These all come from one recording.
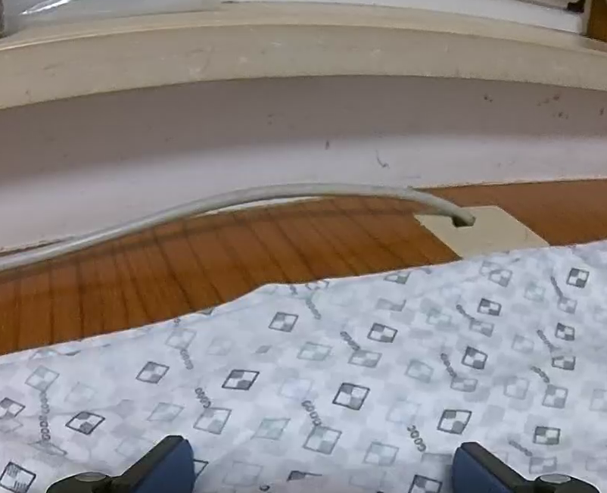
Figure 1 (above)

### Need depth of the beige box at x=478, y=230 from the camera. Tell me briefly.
Somewhere near 0.316 m.

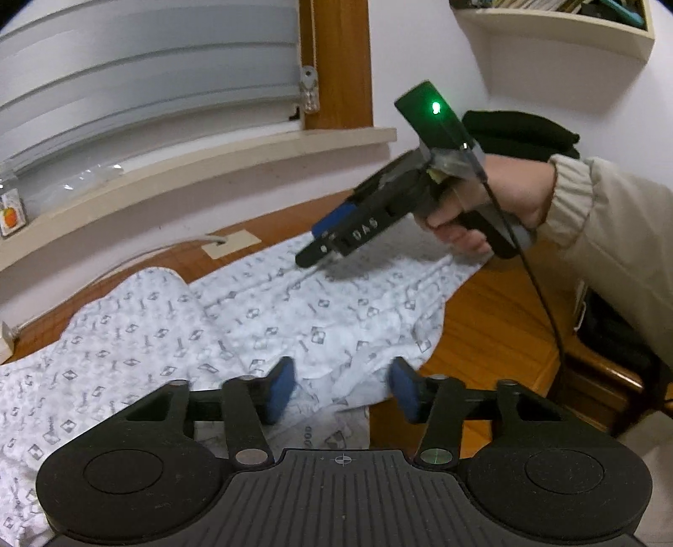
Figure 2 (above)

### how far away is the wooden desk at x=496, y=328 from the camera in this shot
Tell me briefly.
About 0.220 m from the camera.

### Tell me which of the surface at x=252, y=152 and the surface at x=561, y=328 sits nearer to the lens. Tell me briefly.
The surface at x=561, y=328, by the look of it.

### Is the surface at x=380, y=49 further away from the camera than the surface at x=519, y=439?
Yes

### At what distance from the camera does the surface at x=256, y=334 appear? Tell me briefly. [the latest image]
0.208 m.

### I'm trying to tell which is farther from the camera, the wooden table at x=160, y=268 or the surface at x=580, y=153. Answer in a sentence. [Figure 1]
The farther one is the surface at x=580, y=153.

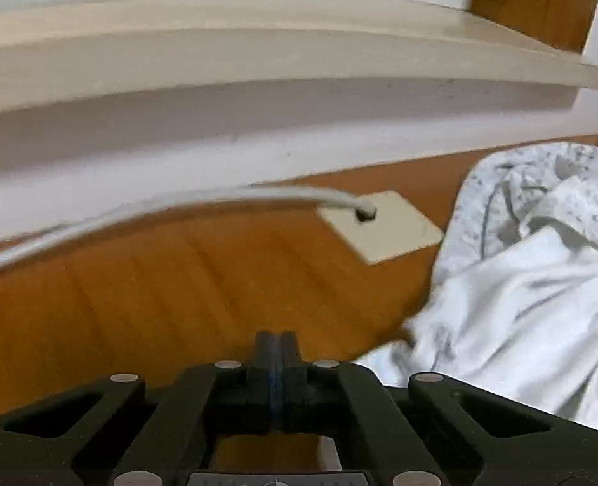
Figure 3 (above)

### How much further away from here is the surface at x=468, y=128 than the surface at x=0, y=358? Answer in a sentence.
Depth difference is 0.232 m.

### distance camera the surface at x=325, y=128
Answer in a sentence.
I'd estimate 0.296 m.

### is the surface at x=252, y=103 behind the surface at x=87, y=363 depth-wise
Yes

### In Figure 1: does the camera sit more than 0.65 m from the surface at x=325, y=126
No

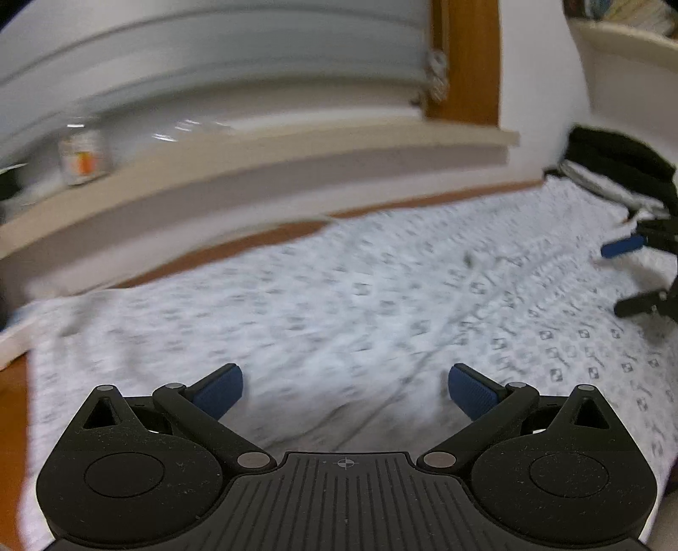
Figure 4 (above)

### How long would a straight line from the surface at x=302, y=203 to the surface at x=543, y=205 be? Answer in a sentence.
It comes to 0.376 m.

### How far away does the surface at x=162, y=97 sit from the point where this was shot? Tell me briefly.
Looks like 0.270 m.

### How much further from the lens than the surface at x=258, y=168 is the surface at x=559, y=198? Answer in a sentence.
The surface at x=559, y=198 is 0.147 m farther back.

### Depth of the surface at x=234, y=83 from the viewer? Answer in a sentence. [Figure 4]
It's about 0.308 m away.

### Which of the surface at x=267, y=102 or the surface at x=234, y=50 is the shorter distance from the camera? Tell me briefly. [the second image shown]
the surface at x=234, y=50

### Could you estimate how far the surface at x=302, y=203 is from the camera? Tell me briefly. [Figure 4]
Somewhere near 0.365 m.

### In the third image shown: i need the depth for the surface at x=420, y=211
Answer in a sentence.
I'd estimate 0.306 m.

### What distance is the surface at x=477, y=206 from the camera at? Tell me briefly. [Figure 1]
Estimated at 0.346 m.

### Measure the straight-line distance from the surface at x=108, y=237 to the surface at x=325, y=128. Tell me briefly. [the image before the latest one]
Close to 0.151 m.

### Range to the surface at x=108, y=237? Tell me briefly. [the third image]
0.226 m.

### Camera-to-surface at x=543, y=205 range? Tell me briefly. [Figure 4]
Estimated at 0.428 m.

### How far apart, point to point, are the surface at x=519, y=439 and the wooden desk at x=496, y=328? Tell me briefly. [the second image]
0.176 m

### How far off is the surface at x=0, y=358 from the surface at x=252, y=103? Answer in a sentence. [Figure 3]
My estimate is 0.182 m.

